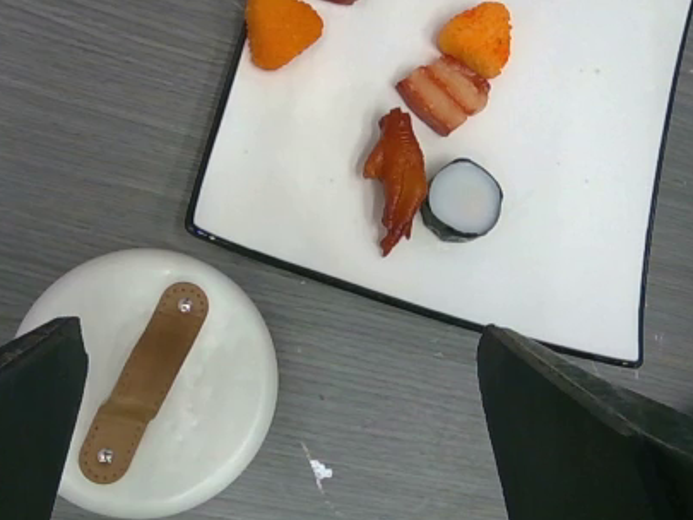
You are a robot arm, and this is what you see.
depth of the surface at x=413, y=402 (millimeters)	309
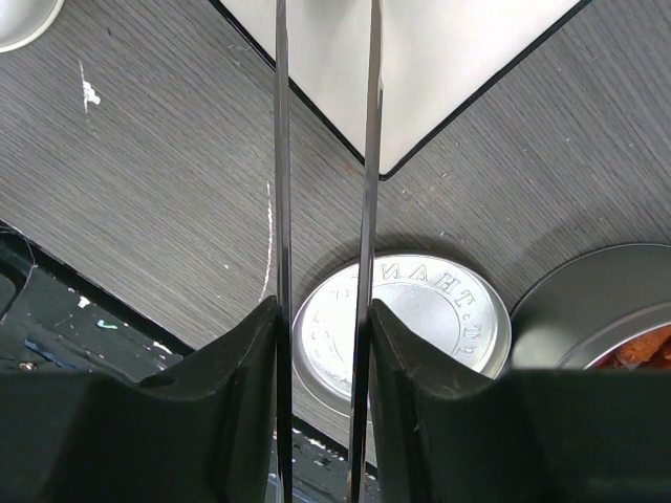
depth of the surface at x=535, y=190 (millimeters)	221
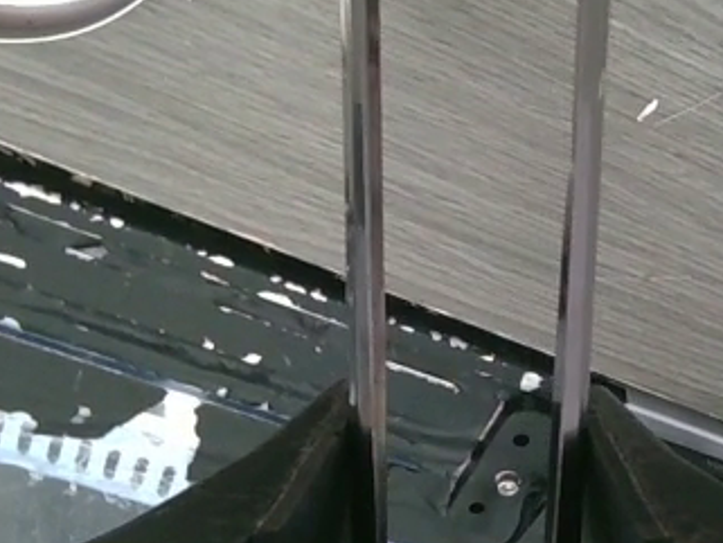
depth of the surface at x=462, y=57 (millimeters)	261
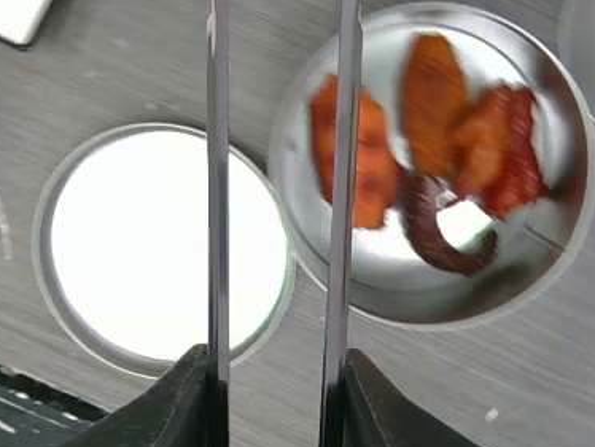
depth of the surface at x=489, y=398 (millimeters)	346
